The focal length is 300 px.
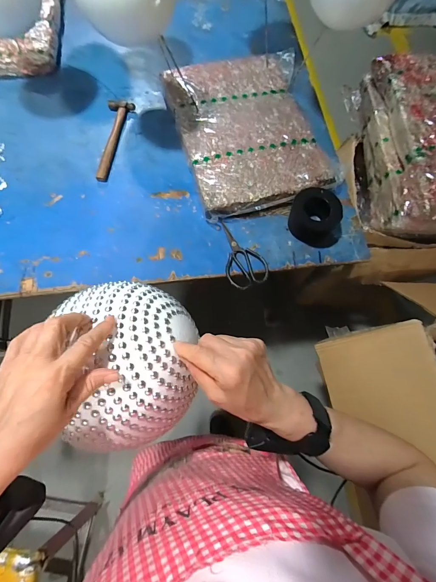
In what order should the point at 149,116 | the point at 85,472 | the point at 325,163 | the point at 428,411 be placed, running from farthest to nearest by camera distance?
the point at 85,472, the point at 149,116, the point at 325,163, the point at 428,411

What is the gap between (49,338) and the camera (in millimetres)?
245

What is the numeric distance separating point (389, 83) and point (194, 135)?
57.5 centimetres

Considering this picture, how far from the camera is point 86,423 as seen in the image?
0.29 m

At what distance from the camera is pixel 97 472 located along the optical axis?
117.7 centimetres

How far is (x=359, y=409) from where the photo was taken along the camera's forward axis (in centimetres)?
77.3

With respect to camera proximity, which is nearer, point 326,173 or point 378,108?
point 326,173

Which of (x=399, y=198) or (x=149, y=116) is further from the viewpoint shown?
(x=149, y=116)

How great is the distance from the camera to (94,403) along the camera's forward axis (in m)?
0.28

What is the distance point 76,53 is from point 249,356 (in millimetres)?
1197

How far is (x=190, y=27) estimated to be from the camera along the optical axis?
1.06 m

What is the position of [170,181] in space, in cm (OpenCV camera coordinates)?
(-13.0, -29.5, 80.5)

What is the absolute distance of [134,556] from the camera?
0.24 m

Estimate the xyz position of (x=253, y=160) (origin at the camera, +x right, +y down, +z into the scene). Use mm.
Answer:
(93, -337, 769)

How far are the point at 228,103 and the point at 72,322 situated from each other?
819 millimetres

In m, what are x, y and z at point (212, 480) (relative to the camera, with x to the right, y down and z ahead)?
(-0.006, 0.208, 0.327)

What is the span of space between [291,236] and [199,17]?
0.95m

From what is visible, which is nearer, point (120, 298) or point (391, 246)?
point (120, 298)

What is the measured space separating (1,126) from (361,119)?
1.08 meters

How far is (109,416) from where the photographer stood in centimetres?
28.5

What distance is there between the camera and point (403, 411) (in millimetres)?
682

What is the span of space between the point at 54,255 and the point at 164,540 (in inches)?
24.95

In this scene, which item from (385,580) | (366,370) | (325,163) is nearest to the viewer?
(385,580)
